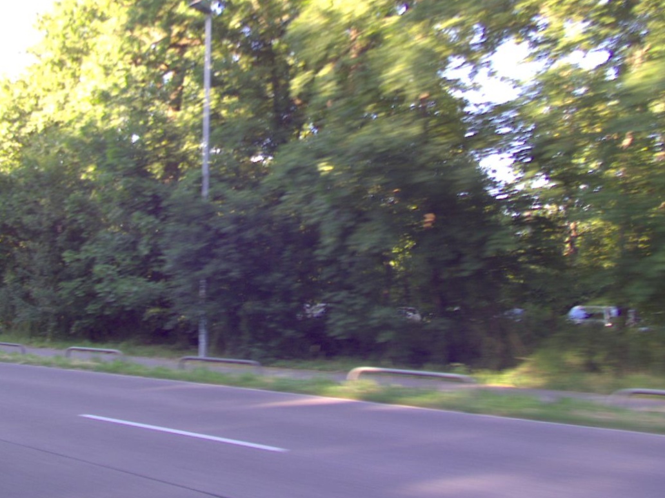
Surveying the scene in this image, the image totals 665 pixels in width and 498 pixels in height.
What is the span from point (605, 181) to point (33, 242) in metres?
17.3

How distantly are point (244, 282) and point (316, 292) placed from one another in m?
2.08

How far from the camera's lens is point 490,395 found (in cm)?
1060

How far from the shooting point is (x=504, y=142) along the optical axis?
1299 cm

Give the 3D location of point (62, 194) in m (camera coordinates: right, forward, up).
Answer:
(-8.87, 20.22, 1.77)

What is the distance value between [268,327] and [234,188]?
372cm

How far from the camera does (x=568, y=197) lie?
41.6 feet

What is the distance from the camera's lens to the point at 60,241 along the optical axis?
2094 cm

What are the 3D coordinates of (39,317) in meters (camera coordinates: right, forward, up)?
(-9.56, 19.82, -2.18)

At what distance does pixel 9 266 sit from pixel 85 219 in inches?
187

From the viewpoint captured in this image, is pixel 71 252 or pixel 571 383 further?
pixel 71 252

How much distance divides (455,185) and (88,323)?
12754 mm

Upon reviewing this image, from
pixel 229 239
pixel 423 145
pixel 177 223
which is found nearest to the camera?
pixel 423 145

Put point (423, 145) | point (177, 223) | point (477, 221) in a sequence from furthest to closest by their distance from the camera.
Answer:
point (177, 223) → point (477, 221) → point (423, 145)

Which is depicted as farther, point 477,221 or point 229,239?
point 229,239

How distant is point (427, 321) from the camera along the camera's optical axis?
14.6 m

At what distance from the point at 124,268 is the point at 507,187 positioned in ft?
38.6

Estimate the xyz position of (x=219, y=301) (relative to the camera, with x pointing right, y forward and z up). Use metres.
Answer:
(-2.58, 14.48, -1.16)

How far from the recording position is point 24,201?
67.9ft

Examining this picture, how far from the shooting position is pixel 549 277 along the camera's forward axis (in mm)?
13339

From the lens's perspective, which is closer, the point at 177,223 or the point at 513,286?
the point at 513,286

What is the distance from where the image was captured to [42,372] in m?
12.3

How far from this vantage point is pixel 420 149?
1150cm
